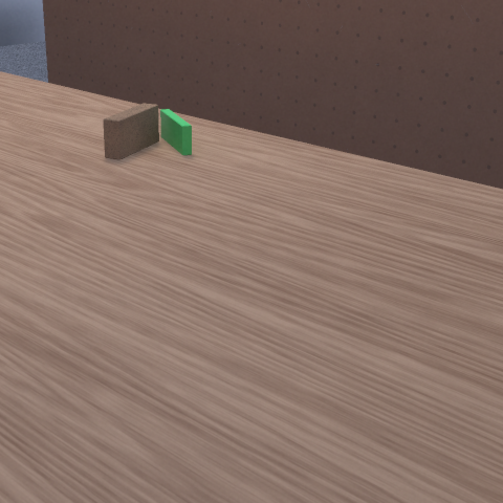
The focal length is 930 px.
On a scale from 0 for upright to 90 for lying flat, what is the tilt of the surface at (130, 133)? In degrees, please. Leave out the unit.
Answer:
0
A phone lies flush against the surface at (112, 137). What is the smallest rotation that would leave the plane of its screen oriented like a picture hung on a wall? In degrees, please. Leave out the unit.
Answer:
0
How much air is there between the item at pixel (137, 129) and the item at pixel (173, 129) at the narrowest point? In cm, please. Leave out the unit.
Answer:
0.7
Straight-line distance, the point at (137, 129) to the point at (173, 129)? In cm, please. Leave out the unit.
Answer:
4.2
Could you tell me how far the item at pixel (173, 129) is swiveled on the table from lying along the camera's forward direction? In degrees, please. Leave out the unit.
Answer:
22
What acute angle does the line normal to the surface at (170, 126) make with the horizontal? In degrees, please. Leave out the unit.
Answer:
1
